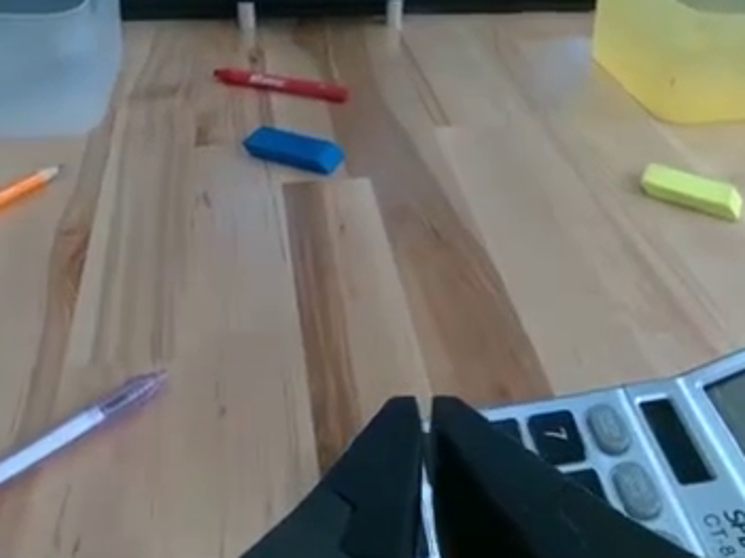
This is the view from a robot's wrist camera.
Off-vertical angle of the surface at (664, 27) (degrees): 8
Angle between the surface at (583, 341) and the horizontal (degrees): 0
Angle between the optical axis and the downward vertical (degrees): 49
